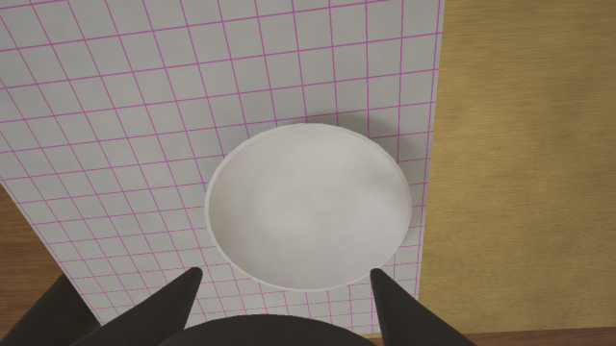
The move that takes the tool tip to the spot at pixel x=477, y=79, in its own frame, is 5 inches to the right, 3 inches up and 5 inches forward.
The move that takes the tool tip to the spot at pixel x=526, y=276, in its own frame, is 9 inches to the right, 5 inches down and 5 inches forward.
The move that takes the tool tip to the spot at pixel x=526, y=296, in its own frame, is 10 inches to the right, 7 inches down and 5 inches forward.
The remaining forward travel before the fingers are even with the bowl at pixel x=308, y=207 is 5 inches.
